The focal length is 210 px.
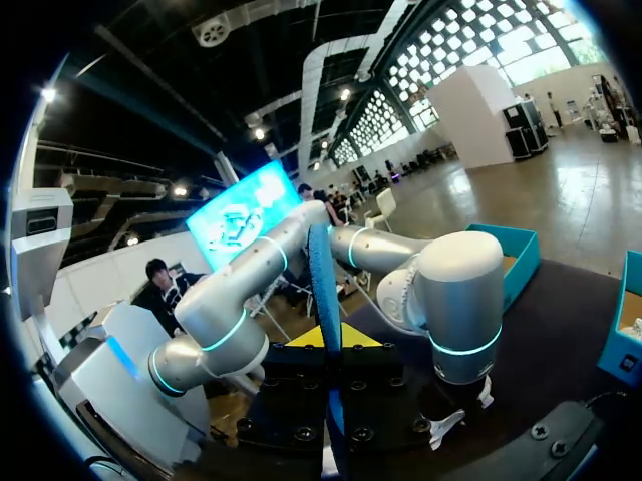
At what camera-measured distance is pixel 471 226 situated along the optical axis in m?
0.827

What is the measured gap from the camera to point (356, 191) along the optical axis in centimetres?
678.5

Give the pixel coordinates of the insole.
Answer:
(323,291)

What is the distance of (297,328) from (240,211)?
185.2 centimetres

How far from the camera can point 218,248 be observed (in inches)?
66.63

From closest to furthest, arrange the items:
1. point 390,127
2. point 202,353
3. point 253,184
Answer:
point 202,353 → point 253,184 → point 390,127

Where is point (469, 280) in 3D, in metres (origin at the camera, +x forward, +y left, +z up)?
(0.155, -0.117, -0.029)

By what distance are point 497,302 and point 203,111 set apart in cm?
539.2

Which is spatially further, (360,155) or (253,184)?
(360,155)

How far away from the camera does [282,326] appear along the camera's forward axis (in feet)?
10.132

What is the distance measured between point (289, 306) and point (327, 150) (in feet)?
18.233

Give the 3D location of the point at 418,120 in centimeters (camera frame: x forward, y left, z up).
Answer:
(586.6, -284.3, 427.9)

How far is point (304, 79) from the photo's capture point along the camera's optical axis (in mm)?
3935

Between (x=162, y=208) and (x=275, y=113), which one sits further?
(x=275, y=113)

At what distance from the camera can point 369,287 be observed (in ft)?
8.951

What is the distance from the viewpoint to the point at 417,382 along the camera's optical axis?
0.494 metres

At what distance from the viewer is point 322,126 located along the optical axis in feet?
21.840

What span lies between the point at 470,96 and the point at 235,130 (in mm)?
6166
